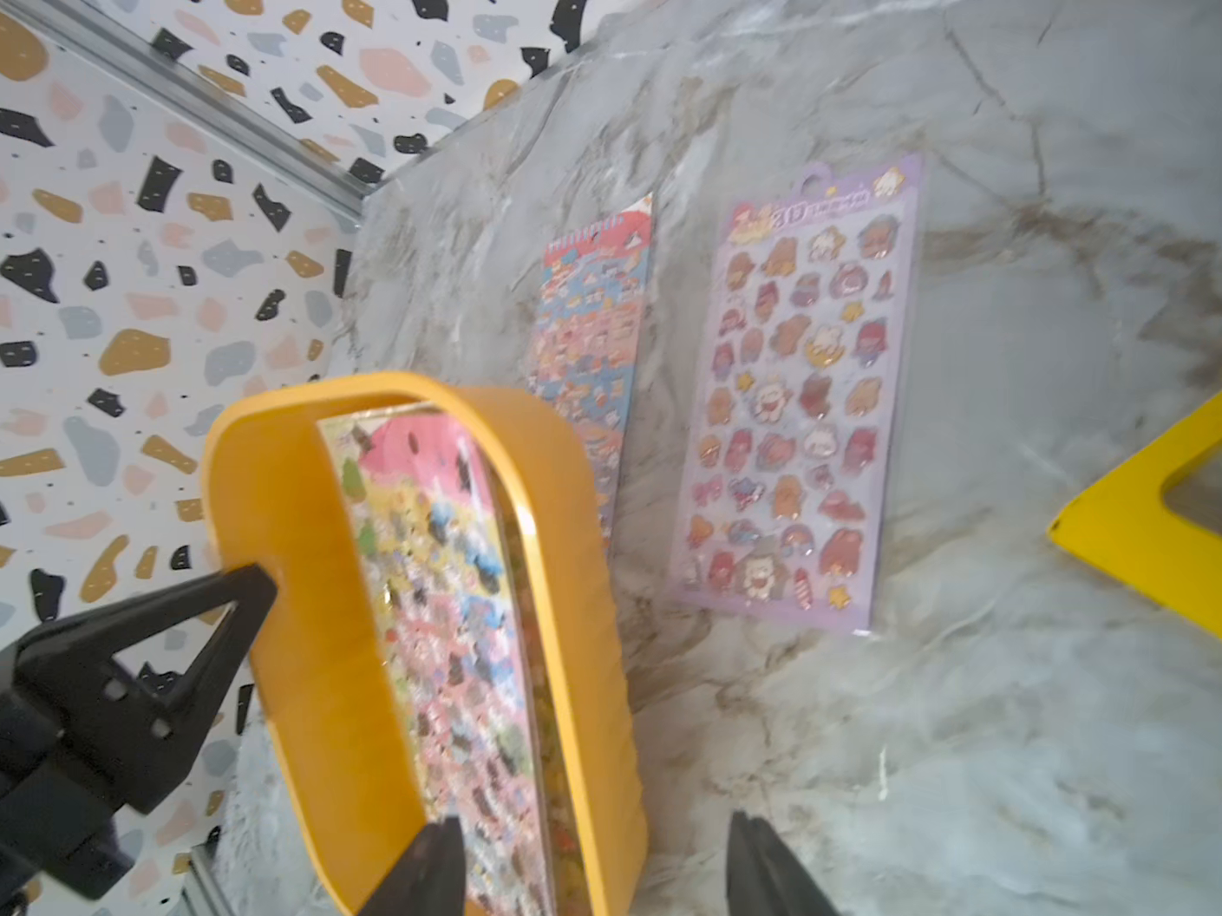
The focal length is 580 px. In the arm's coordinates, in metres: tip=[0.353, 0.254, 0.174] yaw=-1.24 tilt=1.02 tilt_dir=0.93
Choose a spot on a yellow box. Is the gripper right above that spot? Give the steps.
Yellow box: pixel (270, 482)
Going straight down, the gripper lands at: (903, 786)
Gap right in the image ~ -0.183 m
Gap up in the image ~ 0.107 m
Image right, in the arm's axes = (cos(yaw), sin(yaw)) = (cos(-1.24), sin(-1.24)) = (0.325, -0.946)
Image up, in the arm's axes = (-sin(yaw), cos(yaw)) = (0.946, 0.325)
Move = gap right * image right + gap up * image up = -0.183 * (0.325, -0.946) + 0.107 * (0.946, 0.325) = (0.042, 0.208) m
New position = tip + move = (0.353, 0.254) + (0.042, 0.208) = (0.395, 0.462) m
Length of the move = sqrt(0.042**2 + 0.208**2) = 0.212 m
Lined up (within 0.02 m)? 0.212 >= 0.02, so no
